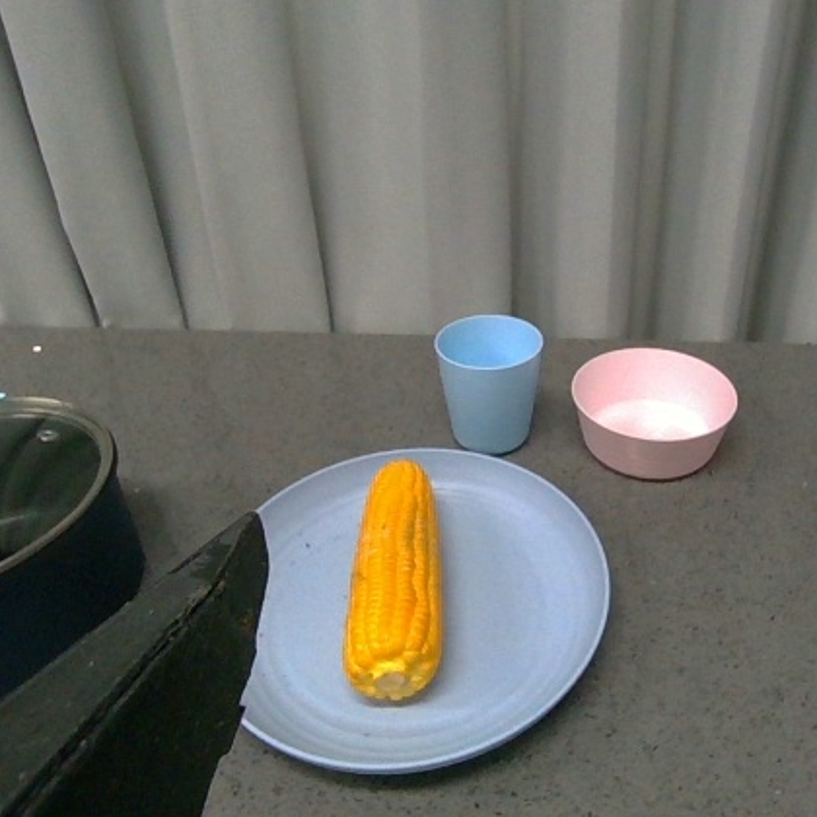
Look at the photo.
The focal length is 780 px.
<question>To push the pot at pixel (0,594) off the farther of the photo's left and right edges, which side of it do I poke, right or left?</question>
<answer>Left.</answer>
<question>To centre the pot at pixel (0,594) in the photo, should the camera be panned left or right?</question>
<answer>Left.</answer>
